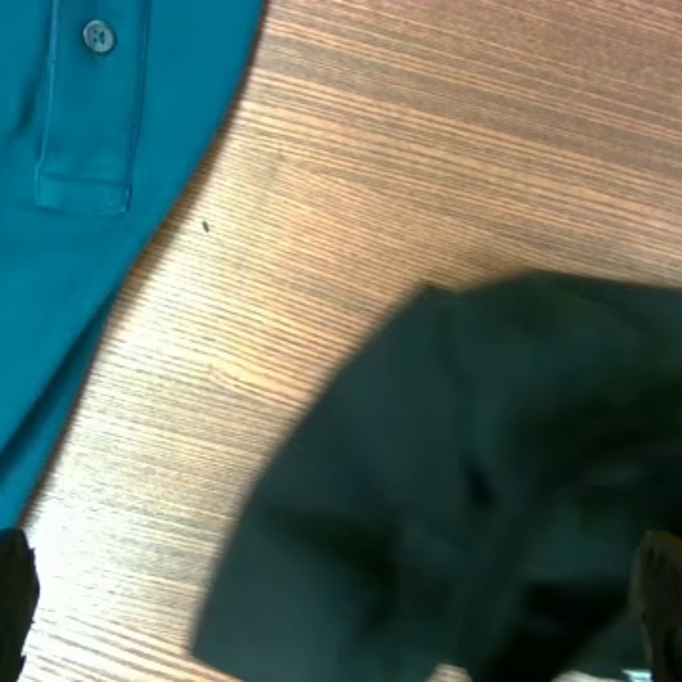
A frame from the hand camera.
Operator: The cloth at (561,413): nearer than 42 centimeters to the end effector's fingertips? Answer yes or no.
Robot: yes
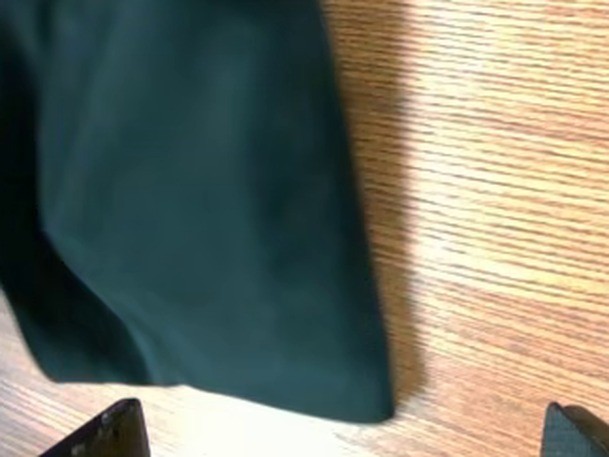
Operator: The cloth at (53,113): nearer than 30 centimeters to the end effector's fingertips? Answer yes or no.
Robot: yes
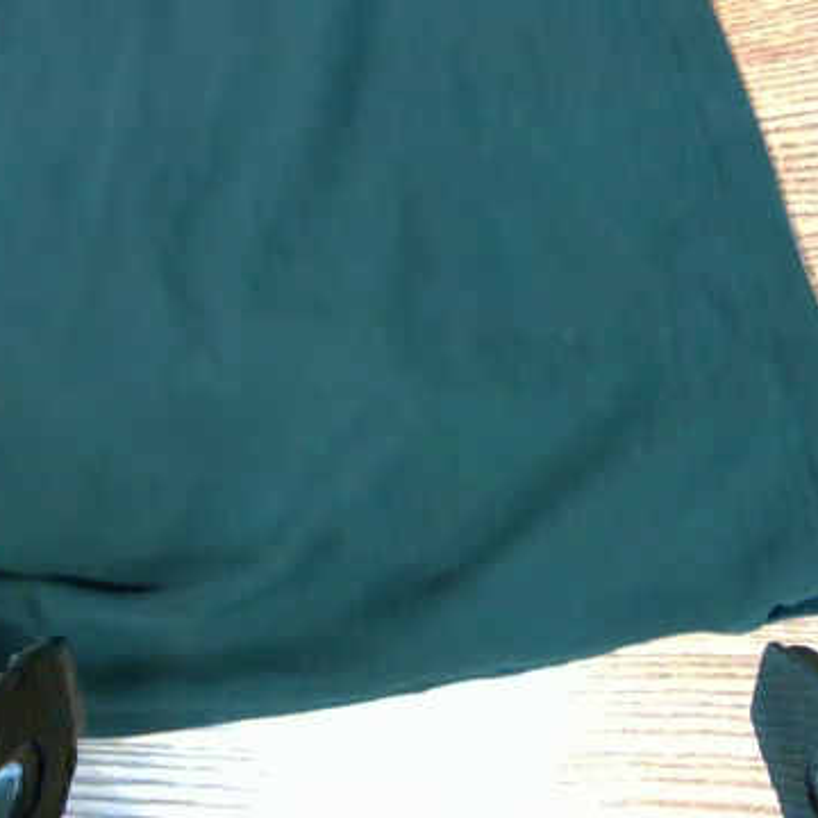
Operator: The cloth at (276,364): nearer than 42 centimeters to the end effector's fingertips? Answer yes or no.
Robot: yes
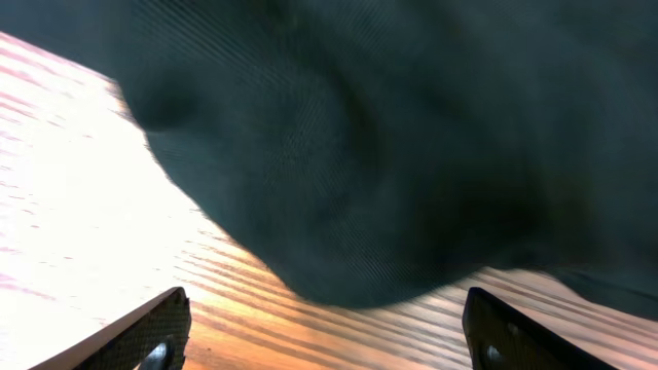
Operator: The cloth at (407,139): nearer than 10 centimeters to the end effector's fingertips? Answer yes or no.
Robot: yes
